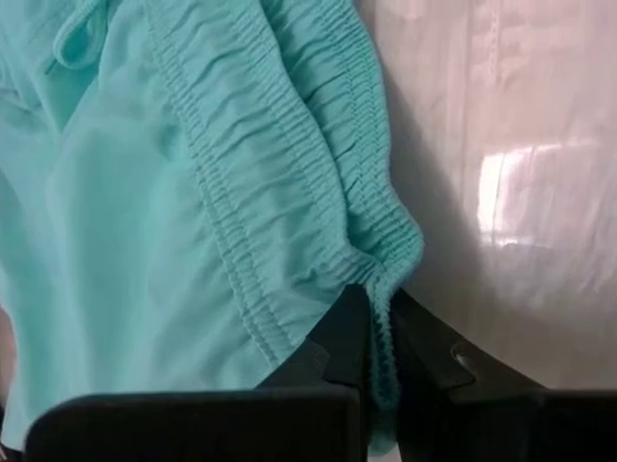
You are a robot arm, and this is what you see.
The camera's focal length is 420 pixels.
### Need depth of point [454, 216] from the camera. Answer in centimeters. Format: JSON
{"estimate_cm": 12.2}

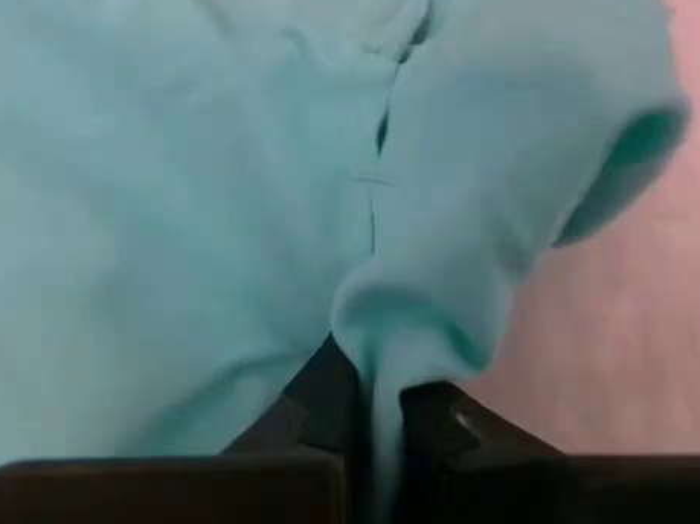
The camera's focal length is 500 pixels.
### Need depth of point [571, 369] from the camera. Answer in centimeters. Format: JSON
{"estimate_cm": 10.9}

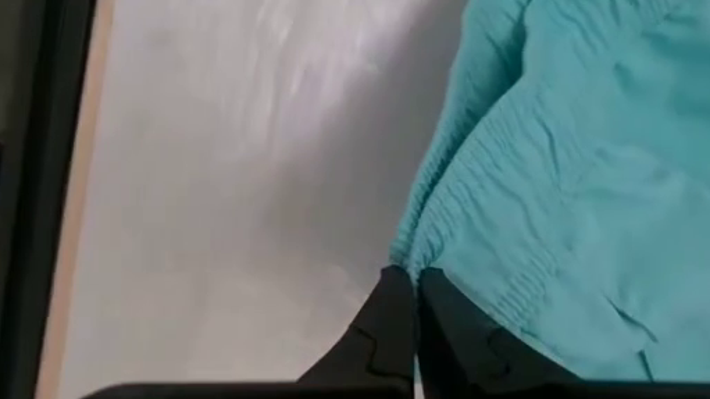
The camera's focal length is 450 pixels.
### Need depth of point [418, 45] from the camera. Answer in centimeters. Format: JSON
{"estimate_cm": 18.3}

